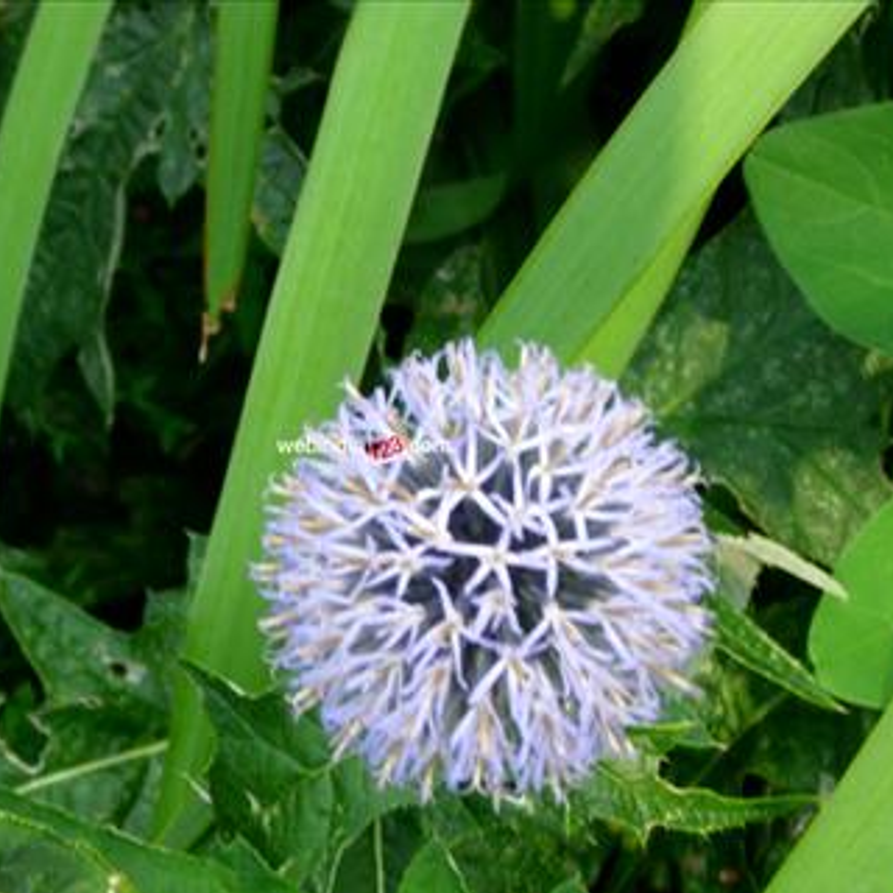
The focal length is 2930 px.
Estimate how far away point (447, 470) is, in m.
0.299
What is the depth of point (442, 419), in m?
0.301
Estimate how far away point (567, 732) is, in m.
0.293
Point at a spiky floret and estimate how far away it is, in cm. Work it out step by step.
Location: (484, 570)
Endpoints: (299, 704), (662, 442)
Apparent size = sqrt((662 - 299)^2 + (704 - 442)^2) = 448 px
Physical size ≈ 4.5 cm
Distance = focal length * physical size / apparent size = 2930 * 4.5 / 448 = 29.4 cm
